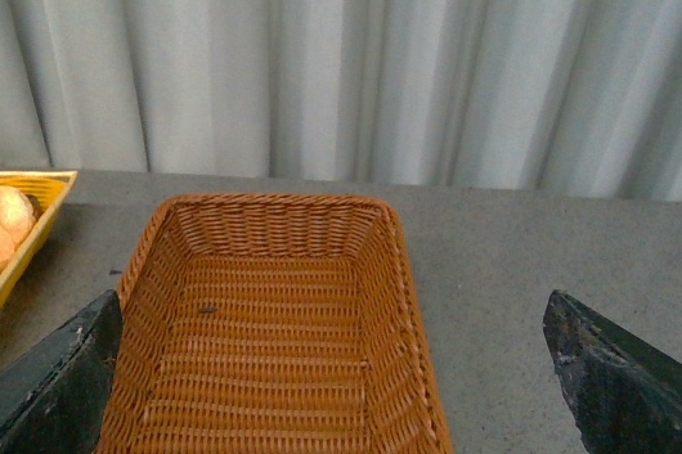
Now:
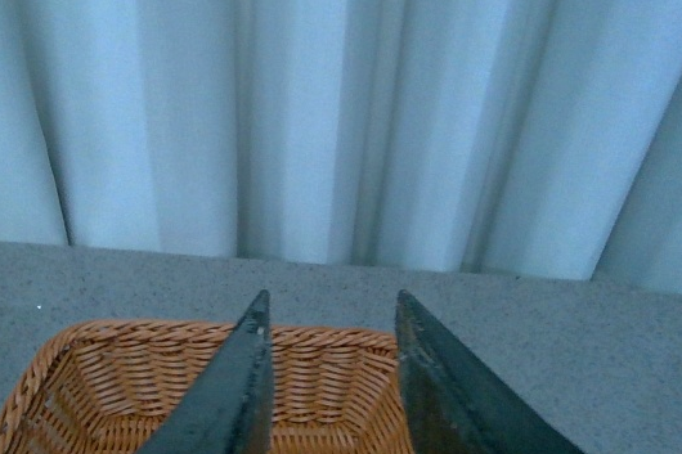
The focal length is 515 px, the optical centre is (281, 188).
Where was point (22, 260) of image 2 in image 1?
[118, 180]
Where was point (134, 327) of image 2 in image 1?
[212, 196]
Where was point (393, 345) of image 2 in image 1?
[373, 202]
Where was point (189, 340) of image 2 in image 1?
[247, 203]
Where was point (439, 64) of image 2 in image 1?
[408, 33]
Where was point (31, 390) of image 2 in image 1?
[157, 225]
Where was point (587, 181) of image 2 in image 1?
[515, 114]
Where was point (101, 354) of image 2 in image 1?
[191, 213]
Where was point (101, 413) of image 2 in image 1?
[192, 251]
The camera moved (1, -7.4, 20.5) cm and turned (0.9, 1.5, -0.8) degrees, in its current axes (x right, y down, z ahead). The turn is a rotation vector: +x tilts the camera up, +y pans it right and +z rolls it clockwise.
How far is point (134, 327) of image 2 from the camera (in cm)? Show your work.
Match in image 1: (212, 196)
Lens distortion: small
With the camera's turn undone = (212, 196) rotated by (-0.9, -1.5, 0.8) degrees = (198, 203)
Shift in y = 203 - 327 = -124 px
Pixels from centre = 203 - 188 = 15 px
Depth = (focal length · move down - pixels from centre · move ahead) / shift = (515 · (-7.4) - 15 · 20.5) / (-124) = (-3811 - 307.5) / (-124) = -4118.5 / (-124) = 33.2 cm
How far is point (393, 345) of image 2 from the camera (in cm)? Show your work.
Match in image 1: (373, 202)
Lens distortion: small
With the camera's turn undone = (373, 202) rotated by (-0.9, -1.5, 0.8) degrees = (359, 211)
Shift in y = 211 - 345 = -134 px
Pixels from centre = 211 - 188 = 23 px
Depth = (focal length · move down - pixels from centre · move ahead) / shift = (515 · (-7.4) - 23 · 20.5) / (-134) = (-3811 - 471.5) / (-134) = -4282.5 / (-134) = 32.0 cm
